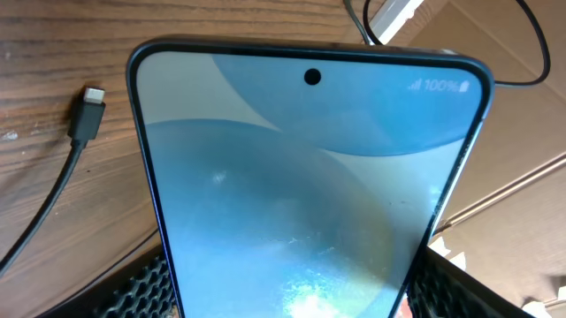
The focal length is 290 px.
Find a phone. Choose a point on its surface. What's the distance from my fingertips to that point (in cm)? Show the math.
Where the fingertips would meet: pixel (280, 261), depth: about 9.5 cm
Phone: pixel (307, 137), depth: about 6.4 cm
Ahead = object depth - fingertip depth = 6.4 - 9.5 = -3.1 cm
Right of the fingertips: about 0.6 cm
Down from the fingertips: about -3.9 cm
Straight-line distance = sqrt(ahead^2 + right^2 + down^2) = sqrt((-3.1)^2 + 0.6^2 + (-3.9)^2) = 5.0 cm
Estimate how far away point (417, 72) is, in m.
0.057
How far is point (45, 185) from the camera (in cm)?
16.4
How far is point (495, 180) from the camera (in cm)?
73.4
